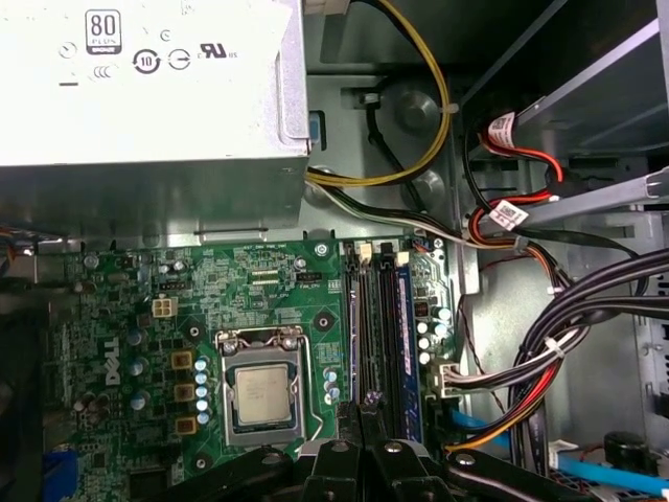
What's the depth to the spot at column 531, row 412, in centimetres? 20.5
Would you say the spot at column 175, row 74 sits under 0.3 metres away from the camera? yep
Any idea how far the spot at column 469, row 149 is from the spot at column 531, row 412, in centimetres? 15.3
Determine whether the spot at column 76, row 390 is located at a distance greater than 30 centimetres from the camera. nope
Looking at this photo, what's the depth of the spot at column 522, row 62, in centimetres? 20.1
